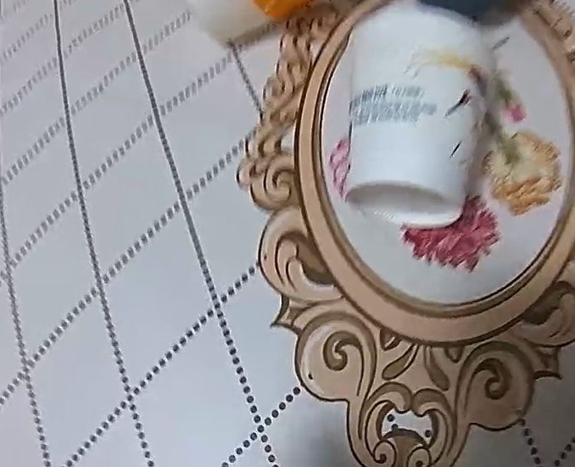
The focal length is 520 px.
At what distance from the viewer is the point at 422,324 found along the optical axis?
0.24 metres

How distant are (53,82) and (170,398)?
9.49 inches

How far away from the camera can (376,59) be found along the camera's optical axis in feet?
0.76

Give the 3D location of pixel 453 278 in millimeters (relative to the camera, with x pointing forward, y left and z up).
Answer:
(244, -81, -20)

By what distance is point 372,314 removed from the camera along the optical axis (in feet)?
0.80

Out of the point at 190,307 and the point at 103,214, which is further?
the point at 103,214

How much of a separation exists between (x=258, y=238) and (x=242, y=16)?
13.3 cm

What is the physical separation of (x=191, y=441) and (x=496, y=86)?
26.0 centimetres

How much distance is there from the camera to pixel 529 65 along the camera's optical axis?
0.956 feet

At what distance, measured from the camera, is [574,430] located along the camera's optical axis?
207mm

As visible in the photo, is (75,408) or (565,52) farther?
(565,52)

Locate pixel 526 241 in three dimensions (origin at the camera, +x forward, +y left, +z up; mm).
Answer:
(247, -121, -1)

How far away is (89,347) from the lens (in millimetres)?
254

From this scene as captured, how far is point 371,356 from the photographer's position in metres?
0.23

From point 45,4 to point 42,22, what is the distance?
0.03 metres

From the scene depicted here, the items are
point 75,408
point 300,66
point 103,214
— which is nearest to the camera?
point 75,408

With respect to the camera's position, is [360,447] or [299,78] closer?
[360,447]

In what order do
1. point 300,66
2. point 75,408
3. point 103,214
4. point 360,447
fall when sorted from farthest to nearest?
point 300,66
point 103,214
point 75,408
point 360,447

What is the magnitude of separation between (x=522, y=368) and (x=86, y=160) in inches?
10.65

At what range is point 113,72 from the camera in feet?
1.08

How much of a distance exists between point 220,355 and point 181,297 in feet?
0.12

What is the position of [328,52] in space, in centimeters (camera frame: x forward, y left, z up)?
(31.0, -2.4, 11.3)

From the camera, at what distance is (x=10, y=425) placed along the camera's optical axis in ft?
0.80
